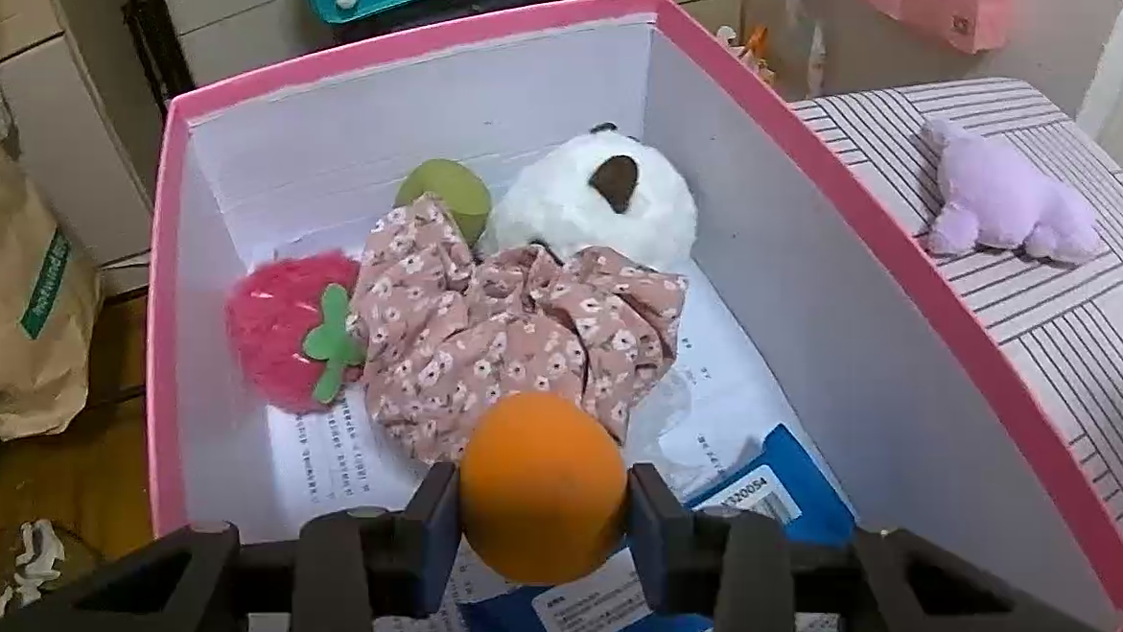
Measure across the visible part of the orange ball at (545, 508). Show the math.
True size ≈ 4.3 cm
Endpoints: (536, 391), (551, 585)
Size in pixels = √((551 - 536)² + (585 - 391)²) = 195 px
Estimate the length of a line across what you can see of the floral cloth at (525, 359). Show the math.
True size ≈ 8.9 cm
Endpoints: (349, 308), (648, 395)
Size in pixels = √((648 - 349)² + (395 - 308)²) = 311 px
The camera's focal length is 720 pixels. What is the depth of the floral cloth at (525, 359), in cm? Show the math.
Depth = focal length × true size / size in pixels = 720 × 8.9 / 311 = 20.6 cm
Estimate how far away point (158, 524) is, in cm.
13.1
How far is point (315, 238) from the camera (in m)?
0.309
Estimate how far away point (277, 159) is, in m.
0.274
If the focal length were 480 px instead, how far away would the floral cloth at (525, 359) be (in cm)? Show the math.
Depth = focal length × true size / size in pixels = 480 × 8.9 / 311 = 13.7 cm
